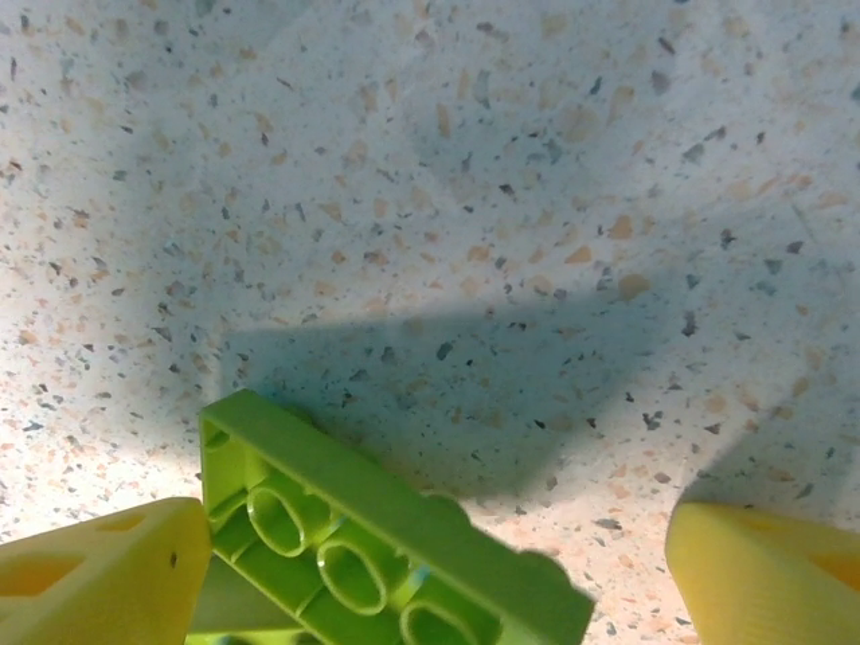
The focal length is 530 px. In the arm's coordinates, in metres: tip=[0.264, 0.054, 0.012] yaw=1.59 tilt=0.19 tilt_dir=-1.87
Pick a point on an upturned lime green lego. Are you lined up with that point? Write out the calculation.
Upturned lime green lego: at (376, 558)
Going straight down, the gripper lands at: (439, 523)
Error right in the picture ≈ -0.008 m
Error up in the picture ≈ 0.004 m
Picture right, in the arm's axes = (cos(yaw), sin(yaw)) = (cos(1.59), sin(1.59)) = (-0.019, 1.000)
Picture up, in the arm's axes = (-sin(yaw), cos(yaw)) = (-1.000, -0.019)
Move = error right × picture right + error up × picture up = -0.008 × (-0.019, 1.000) + 0.004 × (-1.000, -0.019) = (-0.004, -0.008) m
Goal = tip + move = (0.264, 0.054) + (-0.004, -0.008) = (0.260, 0.046) m
Distance to move = √((-0.004)² + (-0.008)²) = 0.009 m
Lined up (within 0.02 m)? 0.009 < 0.02, so yes
